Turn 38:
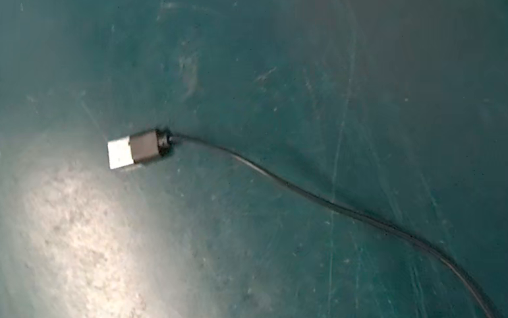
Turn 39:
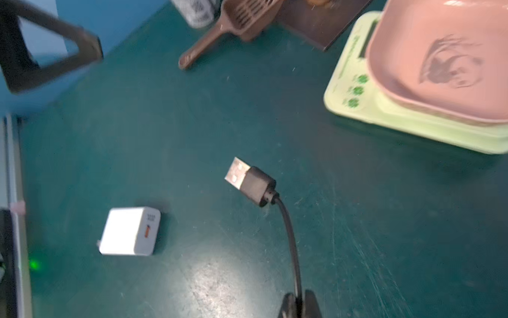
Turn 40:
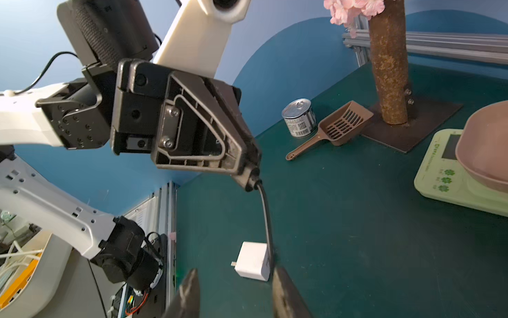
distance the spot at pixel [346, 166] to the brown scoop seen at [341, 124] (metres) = 0.131
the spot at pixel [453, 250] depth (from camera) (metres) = 0.321
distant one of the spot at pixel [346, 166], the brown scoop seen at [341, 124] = brown scoop seen at [341, 124]
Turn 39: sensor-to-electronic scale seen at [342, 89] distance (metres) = 0.281
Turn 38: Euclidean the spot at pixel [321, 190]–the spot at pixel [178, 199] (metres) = 0.066
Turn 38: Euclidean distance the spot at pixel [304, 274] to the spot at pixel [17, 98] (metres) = 0.173
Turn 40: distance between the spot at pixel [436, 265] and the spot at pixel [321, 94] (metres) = 0.519
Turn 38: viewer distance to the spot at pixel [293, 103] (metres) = 0.201
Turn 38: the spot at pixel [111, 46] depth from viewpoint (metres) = 0.225
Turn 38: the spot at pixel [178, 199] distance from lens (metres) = 0.206
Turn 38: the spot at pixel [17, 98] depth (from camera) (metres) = 0.233
